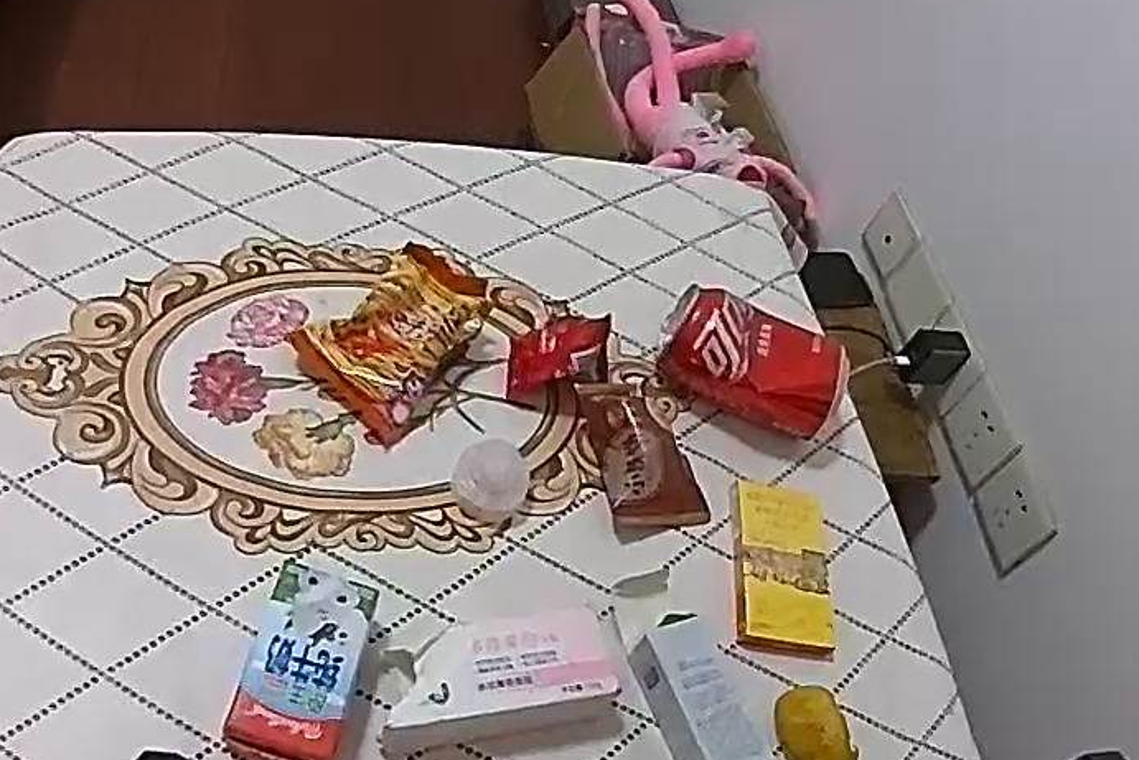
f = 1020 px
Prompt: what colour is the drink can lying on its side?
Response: the can is red.

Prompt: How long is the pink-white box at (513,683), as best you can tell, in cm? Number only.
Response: 10.1

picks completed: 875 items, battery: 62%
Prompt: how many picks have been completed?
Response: 875 items have been picked so far.

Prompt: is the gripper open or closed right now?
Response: open, as far as i can see

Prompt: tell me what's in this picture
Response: a table with a patterned white cloth holds snack packets, a drink can, several boxes and a yellow fruit-like item, next to a wall with power sockets.

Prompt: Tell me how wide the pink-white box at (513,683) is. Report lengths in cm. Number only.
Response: 5.3

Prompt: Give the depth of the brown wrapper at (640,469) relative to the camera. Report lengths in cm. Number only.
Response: 54.7

